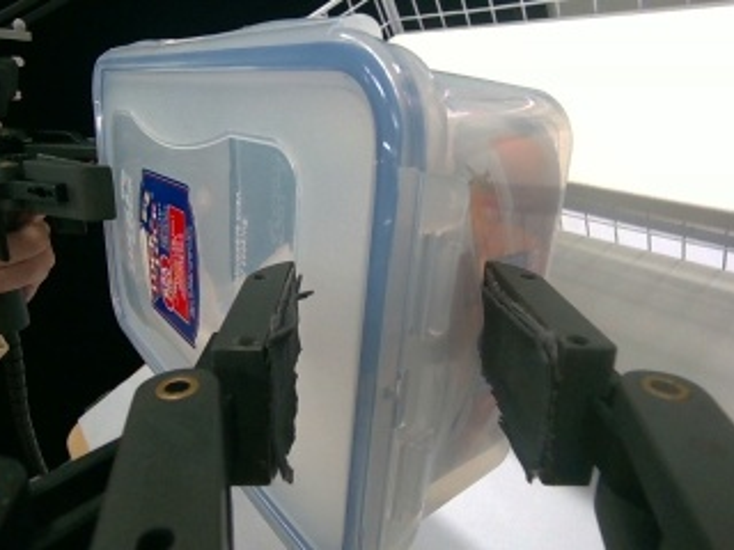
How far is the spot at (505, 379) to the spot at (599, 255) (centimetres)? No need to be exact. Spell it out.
thirty-seven centimetres
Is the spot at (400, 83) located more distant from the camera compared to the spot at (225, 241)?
nope
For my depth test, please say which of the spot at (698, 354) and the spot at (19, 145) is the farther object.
the spot at (698, 354)
